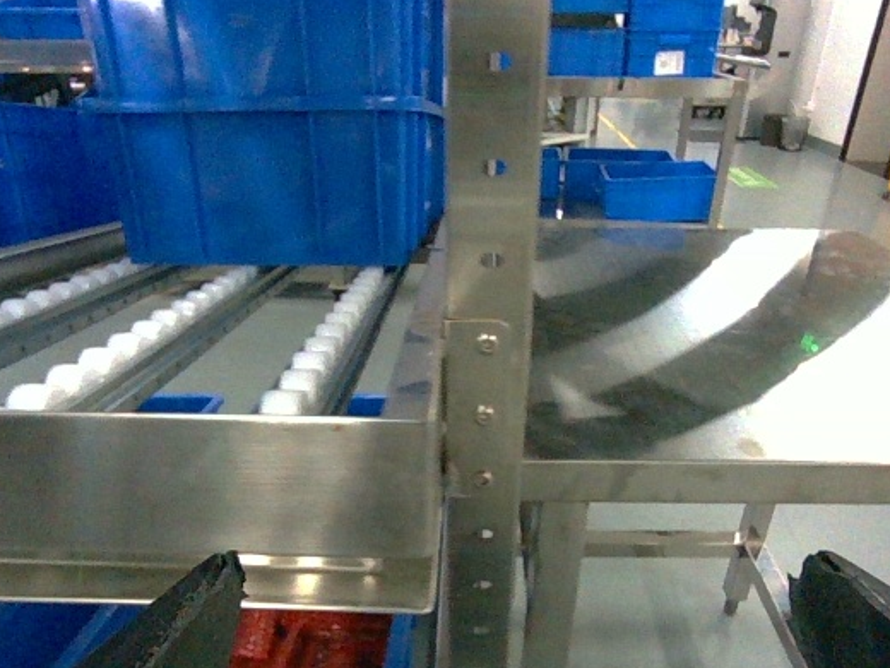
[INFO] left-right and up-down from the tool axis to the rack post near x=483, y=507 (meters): right 0.009, down 0.216
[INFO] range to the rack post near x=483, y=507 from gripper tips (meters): 0.368
